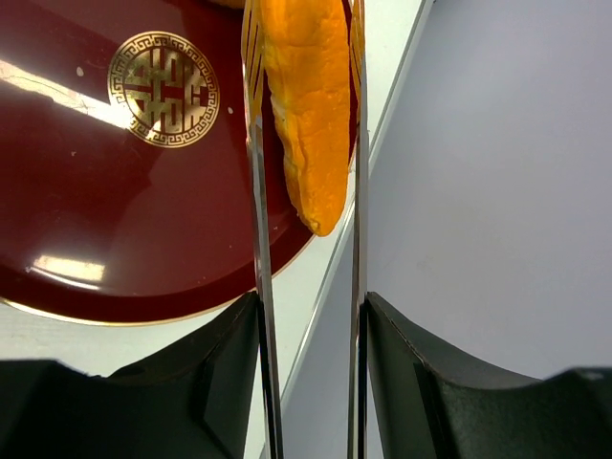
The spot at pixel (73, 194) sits 22 centimetres from the camera.
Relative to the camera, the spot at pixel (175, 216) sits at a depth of 26 centimetres.
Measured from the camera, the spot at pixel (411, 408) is 8 centimetres away.
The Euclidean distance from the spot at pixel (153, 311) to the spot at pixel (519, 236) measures 28 centimetres.
